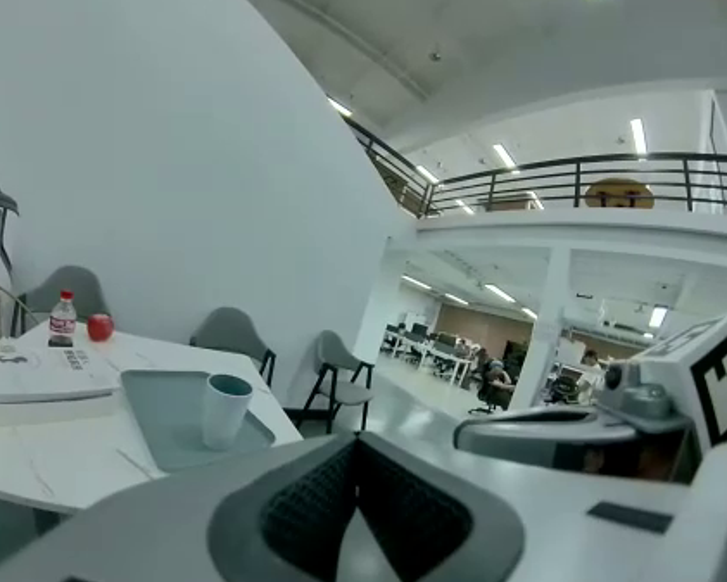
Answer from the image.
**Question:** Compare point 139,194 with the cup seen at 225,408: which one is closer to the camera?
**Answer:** the cup seen at 225,408

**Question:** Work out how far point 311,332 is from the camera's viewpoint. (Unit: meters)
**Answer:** 1.95 meters

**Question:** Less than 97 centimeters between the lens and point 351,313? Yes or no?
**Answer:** no

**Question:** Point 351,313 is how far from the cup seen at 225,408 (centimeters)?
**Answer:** 180 centimeters

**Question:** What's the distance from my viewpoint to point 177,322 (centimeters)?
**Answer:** 137 centimeters

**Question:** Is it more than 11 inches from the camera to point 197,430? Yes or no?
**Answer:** yes

